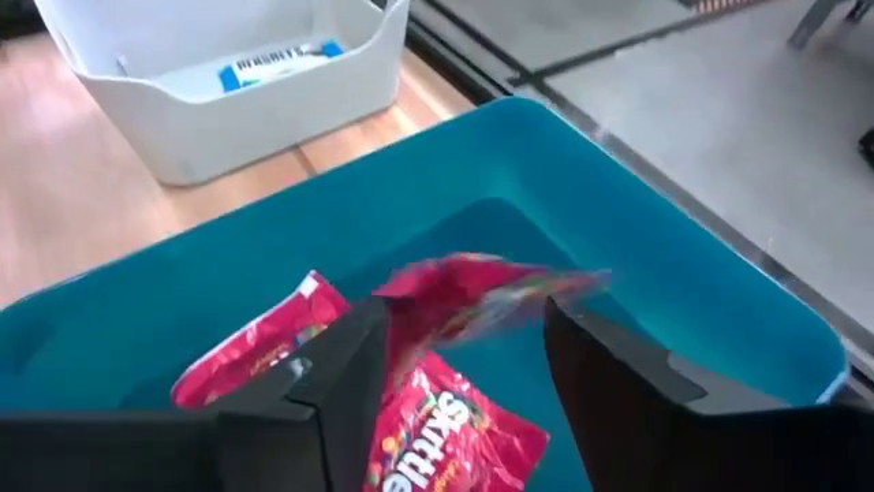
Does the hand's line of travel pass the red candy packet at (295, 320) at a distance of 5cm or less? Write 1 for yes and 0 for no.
0
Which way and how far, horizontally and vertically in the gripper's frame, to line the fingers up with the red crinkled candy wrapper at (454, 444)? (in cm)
It's 0.3cm to the left and 8.5cm down in the gripper's frame.
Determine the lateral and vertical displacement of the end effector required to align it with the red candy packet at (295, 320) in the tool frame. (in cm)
Aligning the claw with the red candy packet at (295, 320) in the gripper's own frame takes 7.9cm to the left and 5.4cm down.
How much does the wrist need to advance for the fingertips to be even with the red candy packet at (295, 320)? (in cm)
9.2cm in the pointing direction.
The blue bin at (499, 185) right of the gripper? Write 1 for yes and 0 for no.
1
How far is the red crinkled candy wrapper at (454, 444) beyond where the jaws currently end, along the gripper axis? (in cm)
Approximately 4.5cm.
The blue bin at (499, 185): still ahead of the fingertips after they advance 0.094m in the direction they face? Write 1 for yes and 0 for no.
1
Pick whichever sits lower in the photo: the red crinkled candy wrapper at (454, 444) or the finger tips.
The red crinkled candy wrapper at (454, 444) is lower in the photo.
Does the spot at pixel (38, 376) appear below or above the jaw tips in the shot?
The spot at pixel (38, 376) appears below the jaw tips in the shot.
